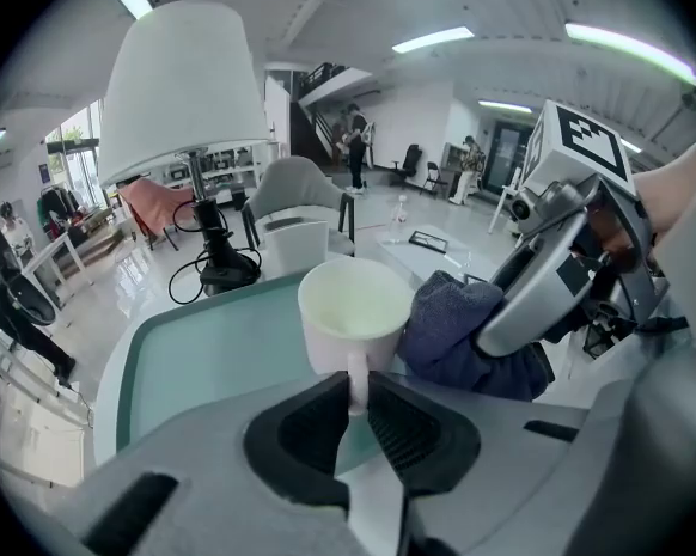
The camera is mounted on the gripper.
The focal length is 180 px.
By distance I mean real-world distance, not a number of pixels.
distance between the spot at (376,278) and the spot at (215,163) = 3467 mm
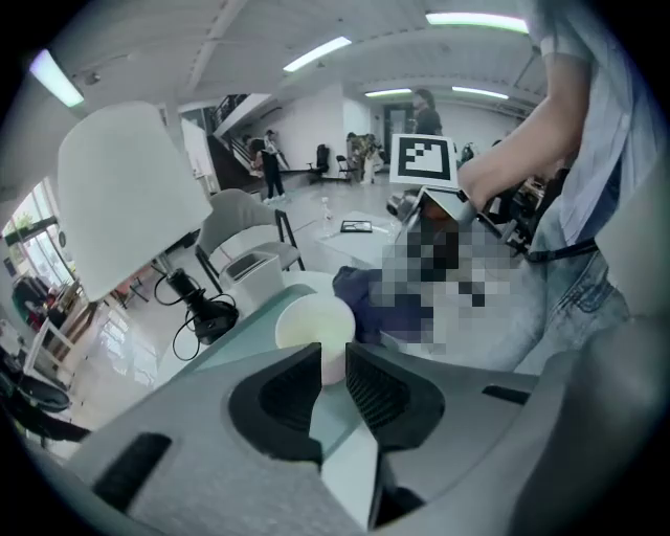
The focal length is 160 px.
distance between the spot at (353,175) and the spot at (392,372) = 4936 mm
